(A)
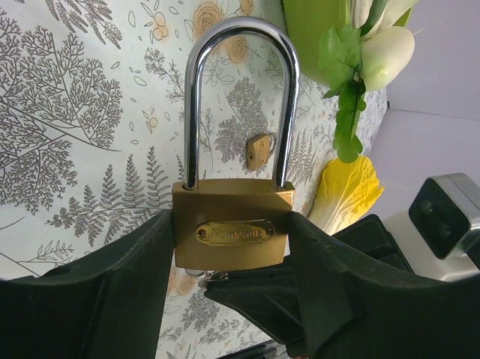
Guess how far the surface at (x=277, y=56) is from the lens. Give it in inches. 13.1
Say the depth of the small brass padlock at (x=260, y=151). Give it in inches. 13.4
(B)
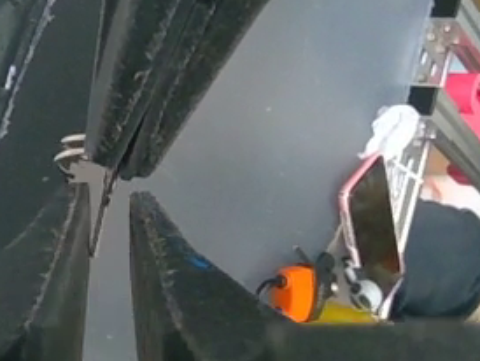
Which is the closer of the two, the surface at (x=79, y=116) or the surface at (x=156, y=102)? surface at (x=156, y=102)
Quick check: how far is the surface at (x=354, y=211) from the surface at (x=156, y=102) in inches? 21.4
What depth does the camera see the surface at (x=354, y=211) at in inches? 25.0
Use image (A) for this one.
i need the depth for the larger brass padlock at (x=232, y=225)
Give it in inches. 5.5
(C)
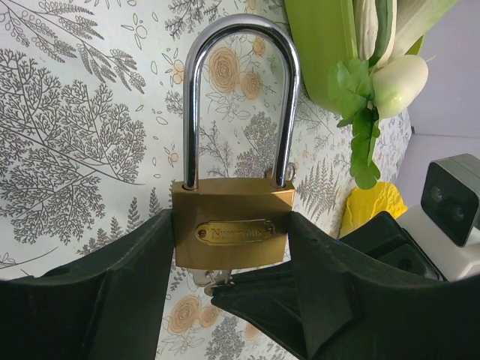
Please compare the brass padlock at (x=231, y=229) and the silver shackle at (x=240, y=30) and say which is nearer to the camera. silver shackle
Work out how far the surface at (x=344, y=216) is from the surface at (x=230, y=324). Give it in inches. 12.6
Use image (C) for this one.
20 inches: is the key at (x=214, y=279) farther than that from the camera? No.
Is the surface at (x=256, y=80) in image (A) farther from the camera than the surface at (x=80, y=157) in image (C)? Yes.
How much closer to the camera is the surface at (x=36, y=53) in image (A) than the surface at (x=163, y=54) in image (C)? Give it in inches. 2.5
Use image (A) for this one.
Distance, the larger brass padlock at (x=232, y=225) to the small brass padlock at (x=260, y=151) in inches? 8.3
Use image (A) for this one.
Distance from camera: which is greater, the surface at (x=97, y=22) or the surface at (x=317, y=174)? surface at (x=317, y=174)
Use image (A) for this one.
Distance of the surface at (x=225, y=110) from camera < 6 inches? No.
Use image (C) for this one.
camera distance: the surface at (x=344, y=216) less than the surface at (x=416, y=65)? No.
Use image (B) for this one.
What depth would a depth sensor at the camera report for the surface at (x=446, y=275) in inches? 36.7
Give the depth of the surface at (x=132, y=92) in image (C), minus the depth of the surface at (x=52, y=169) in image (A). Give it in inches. 1.1
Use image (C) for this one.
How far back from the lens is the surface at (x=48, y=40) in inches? 6.4
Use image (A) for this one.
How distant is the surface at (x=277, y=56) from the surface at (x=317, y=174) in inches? 11.0
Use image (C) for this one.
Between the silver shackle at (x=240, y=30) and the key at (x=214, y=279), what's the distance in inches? 5.2
